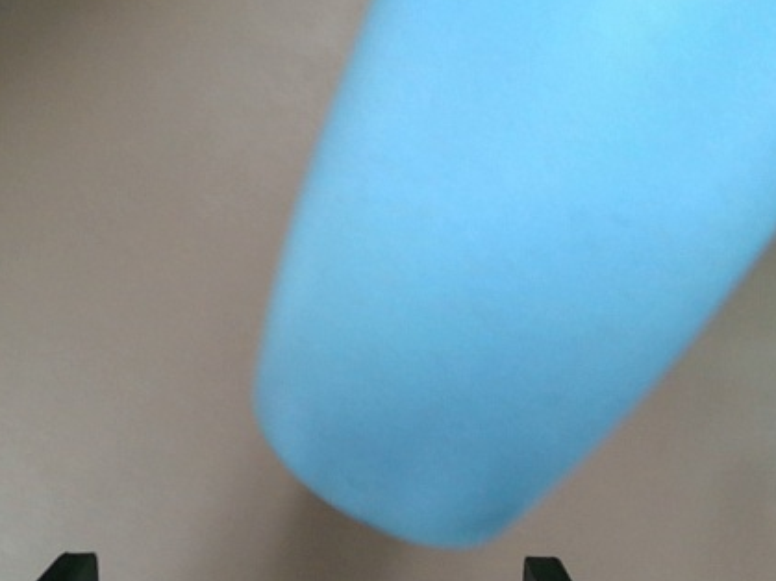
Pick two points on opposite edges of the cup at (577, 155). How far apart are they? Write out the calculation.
Physical size ≈ 12.3 cm
Opposite edges: (373, 1), (740, 277)
Size in the image = sqrt((740 - 373)^2 + (277 - 1)^2) = 459 px
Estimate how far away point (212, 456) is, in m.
0.494
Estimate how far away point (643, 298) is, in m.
0.185
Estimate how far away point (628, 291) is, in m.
0.184
